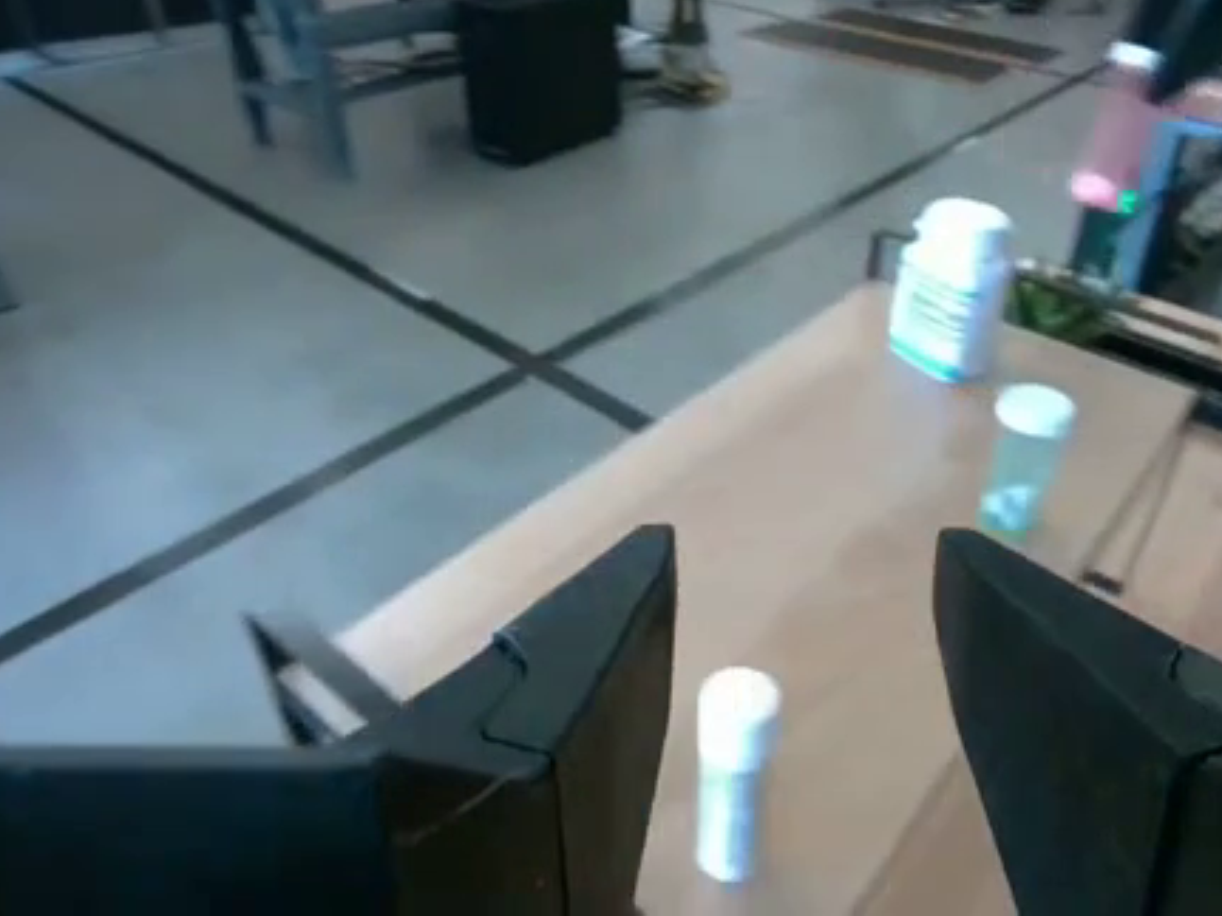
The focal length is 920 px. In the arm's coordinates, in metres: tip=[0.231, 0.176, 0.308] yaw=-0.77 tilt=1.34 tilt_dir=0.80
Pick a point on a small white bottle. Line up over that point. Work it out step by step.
Small white bottle: at (732, 755)
Going straight down, the gripper lands: below the image
Gap right in the image ≈ -0.008 m
Gap up in the image ≈ 0.060 m
Image right, in the arm's axes = (cos(yaw), sin(yaw)) = (cos(-0.77), sin(-0.77)) = (0.718, -0.696)
Image up, in the arm's axes = (-sin(yaw), cos(yaw)) = (0.696, 0.718)
Move = gap right * image right + gap up * image up = -0.008 * (0.718, -0.696) + 0.060 * (0.696, 0.718) = (0.036, 0.049) m
New position = tip + move = (0.231, 0.176) + (0.036, 0.049) = (0.267, 0.225) m
Length of the move = sqrt(0.036^2 + 0.049^2) = 0.061 m
Lined up before the move (within 0.02 m)? 0.061 >= 0.02, so no
